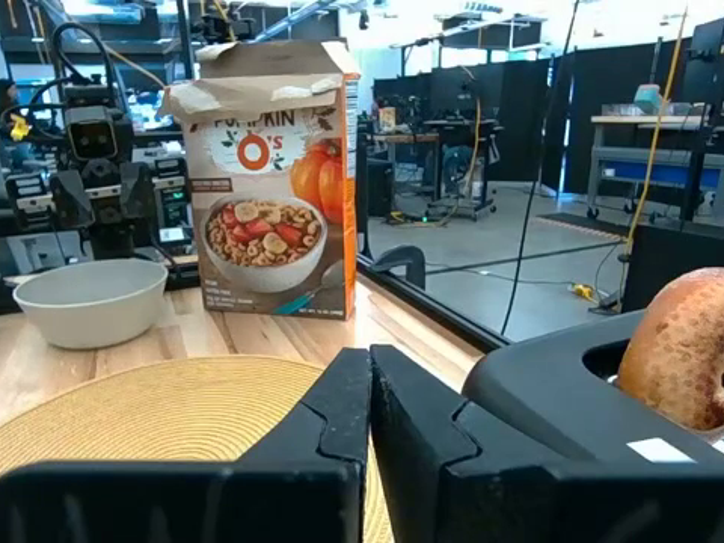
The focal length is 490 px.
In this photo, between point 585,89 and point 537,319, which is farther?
point 585,89

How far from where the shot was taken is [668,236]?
2194mm

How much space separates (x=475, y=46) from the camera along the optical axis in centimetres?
532.8

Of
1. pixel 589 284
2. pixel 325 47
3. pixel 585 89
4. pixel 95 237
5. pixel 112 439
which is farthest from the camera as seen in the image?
pixel 585 89

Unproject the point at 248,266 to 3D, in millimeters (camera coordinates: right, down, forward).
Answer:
(-142, -7, 595)

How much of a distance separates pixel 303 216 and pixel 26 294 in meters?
0.339

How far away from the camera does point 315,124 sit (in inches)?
20.64

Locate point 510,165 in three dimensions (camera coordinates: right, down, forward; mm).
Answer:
(1592, -1149, 5387)

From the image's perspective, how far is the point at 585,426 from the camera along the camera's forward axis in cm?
14.9

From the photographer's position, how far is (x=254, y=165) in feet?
1.786

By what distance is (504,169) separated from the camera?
5.404 meters

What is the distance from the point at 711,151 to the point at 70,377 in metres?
3.252

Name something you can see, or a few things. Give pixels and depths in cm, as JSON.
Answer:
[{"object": "bagel", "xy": [700, 355], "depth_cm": 17.5}]

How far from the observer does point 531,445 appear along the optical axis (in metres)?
0.063

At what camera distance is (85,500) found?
33 millimetres

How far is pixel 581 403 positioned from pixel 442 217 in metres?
4.974

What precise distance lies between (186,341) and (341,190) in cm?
25.0

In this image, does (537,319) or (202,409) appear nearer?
(202,409)
